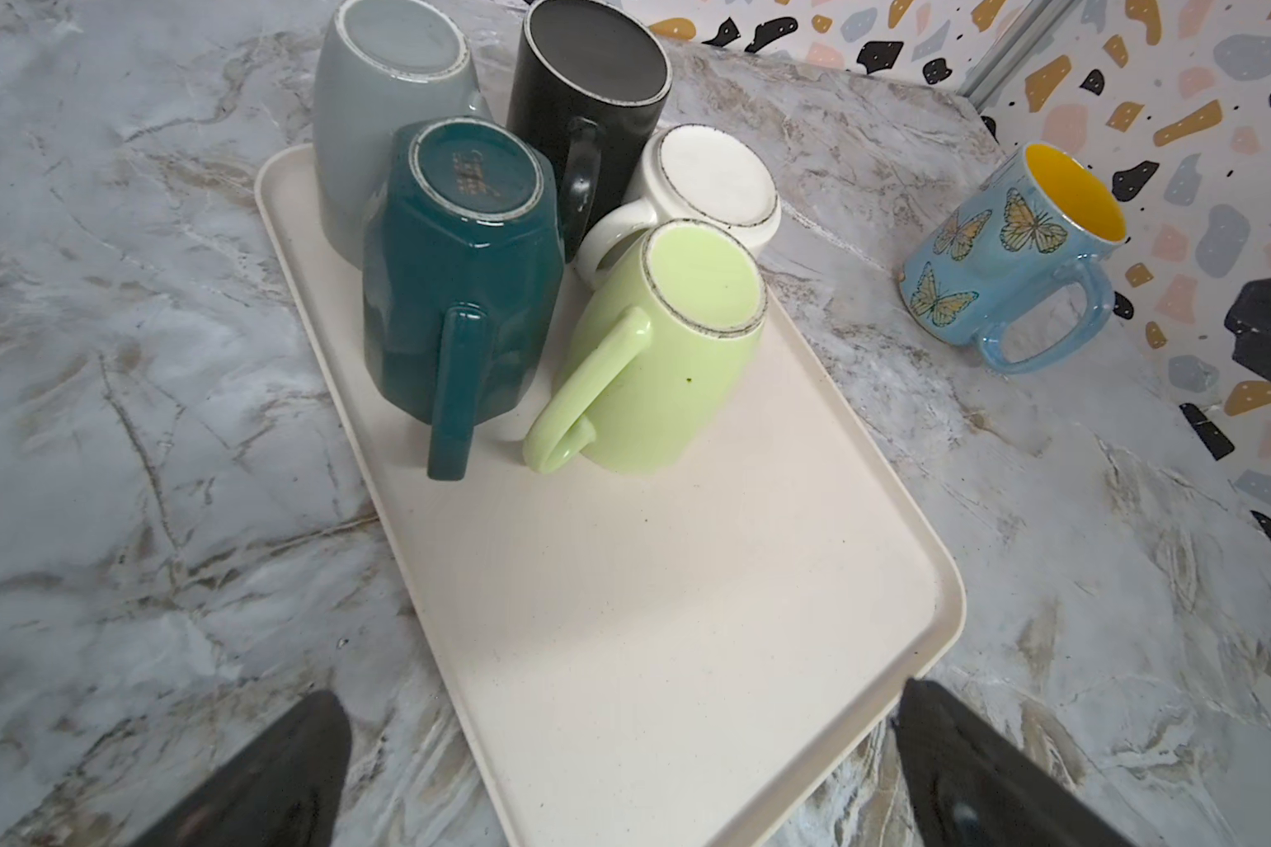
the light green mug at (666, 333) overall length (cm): 11.9
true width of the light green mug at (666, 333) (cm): 7.2
